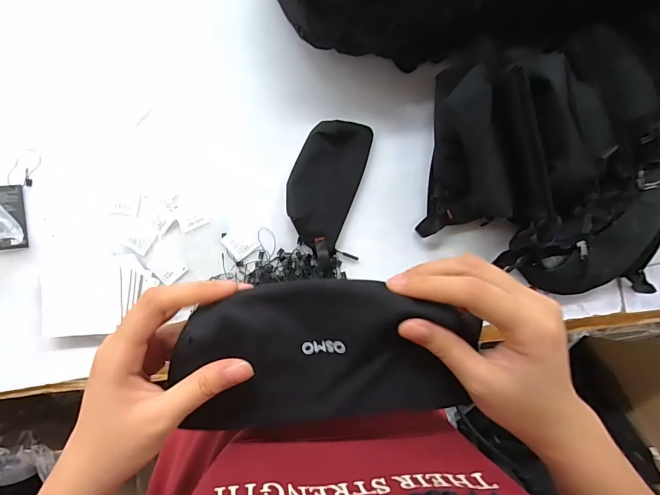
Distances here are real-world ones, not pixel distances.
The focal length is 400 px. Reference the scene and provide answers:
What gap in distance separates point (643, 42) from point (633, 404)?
27.90 inches

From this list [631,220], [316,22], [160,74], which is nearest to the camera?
[316,22]

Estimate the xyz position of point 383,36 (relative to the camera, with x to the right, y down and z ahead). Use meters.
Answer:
(0.069, -0.281, 0.547)

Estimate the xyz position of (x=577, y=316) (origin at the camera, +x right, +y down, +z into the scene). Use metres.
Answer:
(0.350, 0.100, 0.594)

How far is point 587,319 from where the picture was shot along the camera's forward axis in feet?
1.973

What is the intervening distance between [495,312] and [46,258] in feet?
1.851

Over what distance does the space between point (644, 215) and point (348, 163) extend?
15.34 inches

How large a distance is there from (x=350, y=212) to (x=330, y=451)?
1.255 ft

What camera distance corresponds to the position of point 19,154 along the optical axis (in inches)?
21.20

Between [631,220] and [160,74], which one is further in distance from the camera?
[160,74]

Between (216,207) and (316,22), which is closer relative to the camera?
(316,22)

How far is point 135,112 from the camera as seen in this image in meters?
0.573

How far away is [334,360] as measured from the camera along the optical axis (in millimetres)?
241

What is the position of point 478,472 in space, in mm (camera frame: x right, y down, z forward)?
(87, 133, 239)

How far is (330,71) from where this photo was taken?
63.3cm

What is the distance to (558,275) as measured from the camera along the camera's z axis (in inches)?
21.34

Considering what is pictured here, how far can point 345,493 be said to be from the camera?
218 millimetres

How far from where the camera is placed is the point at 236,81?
632 millimetres

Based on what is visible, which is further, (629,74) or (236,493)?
(629,74)

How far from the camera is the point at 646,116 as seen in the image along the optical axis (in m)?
0.507

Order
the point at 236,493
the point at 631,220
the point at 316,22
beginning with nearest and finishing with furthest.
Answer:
the point at 236,493, the point at 316,22, the point at 631,220

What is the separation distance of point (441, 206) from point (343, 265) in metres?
0.156

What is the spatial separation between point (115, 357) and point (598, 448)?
28.6 centimetres
